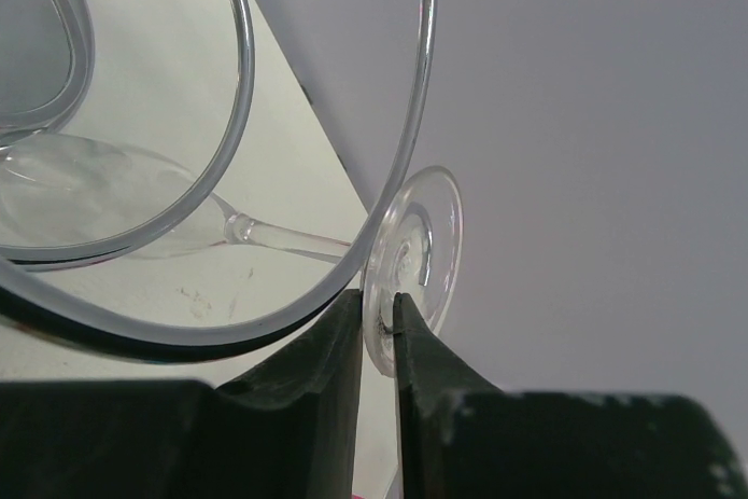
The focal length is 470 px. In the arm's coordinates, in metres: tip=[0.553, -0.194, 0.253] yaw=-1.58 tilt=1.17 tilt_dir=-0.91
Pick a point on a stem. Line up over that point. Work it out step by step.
Stem: at (253, 232)
Spot straight below the gripper: (18, 219)
Error right in the image ≈ 0.167 m
Error up in the image ≈ -0.041 m
Image right, in the arm's axes = (cos(yaw), sin(yaw)) = (cos(-1.58), sin(-1.58)) = (-0.009, -1.000)
Image up, in the arm's axes = (-sin(yaw), cos(yaw)) = (1.000, -0.009)
Move = error right × image right + error up × image up = 0.167 × (-0.009, -1.000) + (-0.041) × (1.000, -0.009) = (-0.043, -0.167) m
New position = tip + move = (0.553, -0.194) + (-0.043, -0.167) = (0.510, -0.361) m
Length of the move = √((-0.043)² + (-0.167)²) = 0.172 m
Lined up to begin with (within 0.02 m)? 0.172 ≥ 0.02, so no
